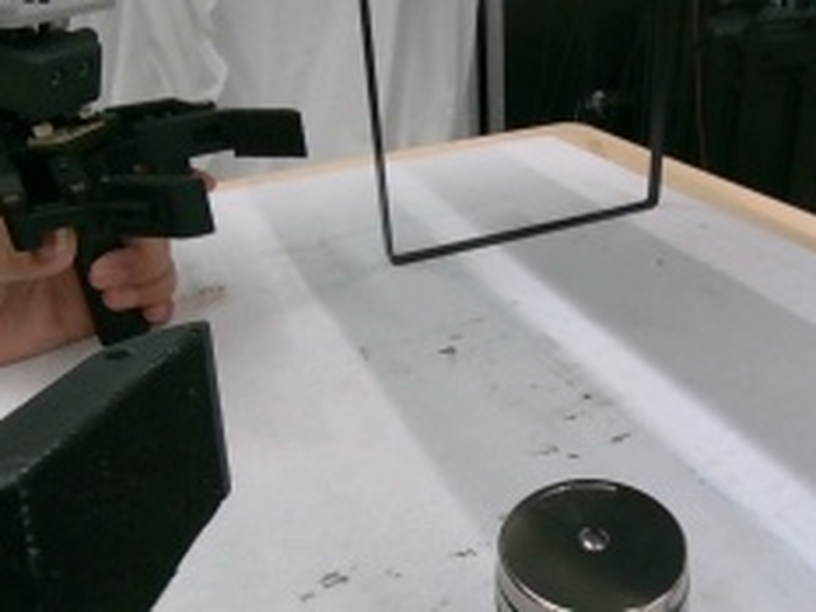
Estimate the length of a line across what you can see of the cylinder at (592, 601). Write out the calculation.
Actual span ≈ 3.7 cm
Edge pixels: (499, 601), (684, 601)
Span in pixels = 684 - 499 = 185 px
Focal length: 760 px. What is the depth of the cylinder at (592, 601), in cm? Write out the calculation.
Distance = focal length · actual span / span in pixels = 760 · 3.7 / 185 = 15.2 cm
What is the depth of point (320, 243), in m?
0.50
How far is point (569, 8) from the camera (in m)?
2.08
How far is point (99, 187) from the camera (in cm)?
29.0
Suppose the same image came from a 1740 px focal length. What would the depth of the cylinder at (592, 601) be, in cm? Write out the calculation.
Distance = focal length · actual span / span in pixels = 1740 · 3.7 / 185 = 34.8 cm
